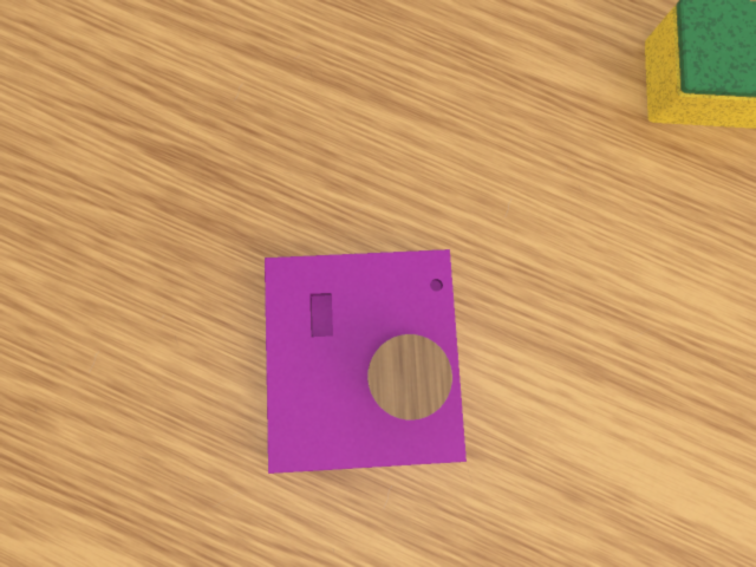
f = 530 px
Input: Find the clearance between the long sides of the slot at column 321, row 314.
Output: approx. 1 cm
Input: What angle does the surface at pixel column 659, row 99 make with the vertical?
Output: approx. 0°
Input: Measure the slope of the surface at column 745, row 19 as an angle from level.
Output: approx. 0°
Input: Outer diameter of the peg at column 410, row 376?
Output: approx. 4 cm
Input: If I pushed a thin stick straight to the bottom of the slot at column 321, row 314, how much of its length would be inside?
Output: approx. 1 cm
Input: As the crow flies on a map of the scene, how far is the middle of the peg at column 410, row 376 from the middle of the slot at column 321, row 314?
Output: approx. 5 cm
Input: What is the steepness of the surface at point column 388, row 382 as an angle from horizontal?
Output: approx. 0°
